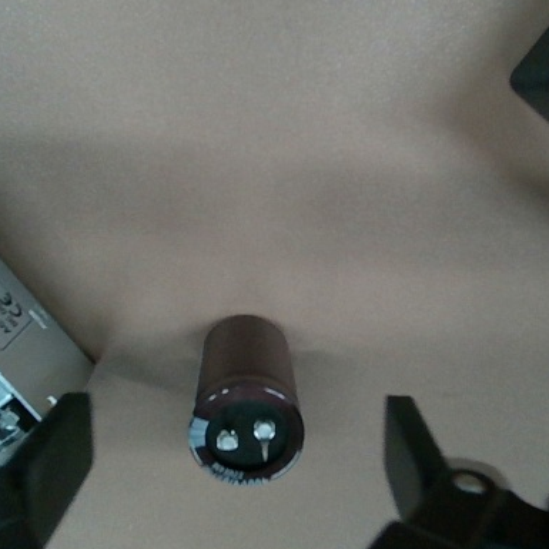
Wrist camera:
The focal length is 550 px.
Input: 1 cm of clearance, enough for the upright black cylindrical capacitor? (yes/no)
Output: No
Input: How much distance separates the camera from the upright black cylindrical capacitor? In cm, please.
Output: 14.0 cm
